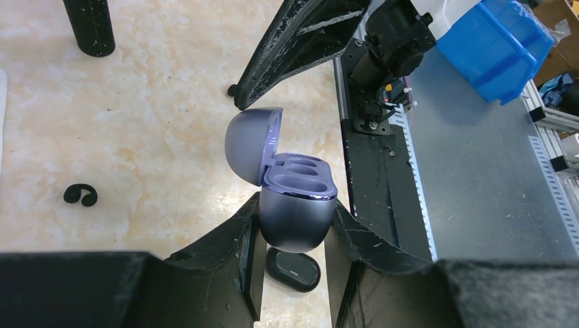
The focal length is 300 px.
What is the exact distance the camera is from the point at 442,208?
458mm

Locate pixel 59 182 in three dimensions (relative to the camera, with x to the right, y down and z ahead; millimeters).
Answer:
(-228, 18, 284)

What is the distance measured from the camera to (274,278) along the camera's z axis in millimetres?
312

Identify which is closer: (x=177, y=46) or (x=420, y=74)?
(x=177, y=46)

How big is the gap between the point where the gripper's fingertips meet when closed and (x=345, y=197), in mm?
265

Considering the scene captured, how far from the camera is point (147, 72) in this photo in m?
0.366

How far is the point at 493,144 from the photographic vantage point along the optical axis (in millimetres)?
578

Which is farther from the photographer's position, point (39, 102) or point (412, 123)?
point (412, 123)

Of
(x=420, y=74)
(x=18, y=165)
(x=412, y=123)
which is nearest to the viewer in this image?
(x=18, y=165)

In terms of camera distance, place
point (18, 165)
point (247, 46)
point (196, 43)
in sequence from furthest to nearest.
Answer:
1. point (247, 46)
2. point (196, 43)
3. point (18, 165)

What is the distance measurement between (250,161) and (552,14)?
325.9 centimetres

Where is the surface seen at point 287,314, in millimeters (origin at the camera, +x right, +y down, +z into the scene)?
(-7, 161, 315)

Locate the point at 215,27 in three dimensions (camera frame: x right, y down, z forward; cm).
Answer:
(-11.8, -20.3, 43.8)

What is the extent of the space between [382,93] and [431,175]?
6.18 inches

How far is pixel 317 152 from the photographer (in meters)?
0.417

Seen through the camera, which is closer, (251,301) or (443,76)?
(251,301)

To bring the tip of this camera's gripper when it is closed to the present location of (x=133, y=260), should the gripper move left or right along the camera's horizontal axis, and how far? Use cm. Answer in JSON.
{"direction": "left", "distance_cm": 1.9}

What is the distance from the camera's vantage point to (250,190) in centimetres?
35.6

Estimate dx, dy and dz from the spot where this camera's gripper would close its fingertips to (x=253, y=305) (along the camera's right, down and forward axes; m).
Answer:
(-0.011, 0.020, -0.066)

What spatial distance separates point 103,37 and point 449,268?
410 mm

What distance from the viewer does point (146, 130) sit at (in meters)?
0.337

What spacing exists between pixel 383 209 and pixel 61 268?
1.362ft

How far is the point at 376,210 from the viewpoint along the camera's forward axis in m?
0.412

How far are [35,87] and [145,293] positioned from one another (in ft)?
1.285

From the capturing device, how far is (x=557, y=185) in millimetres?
603

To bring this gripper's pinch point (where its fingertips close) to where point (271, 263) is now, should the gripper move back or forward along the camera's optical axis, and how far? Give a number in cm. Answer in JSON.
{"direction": "forward", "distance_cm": 16.1}
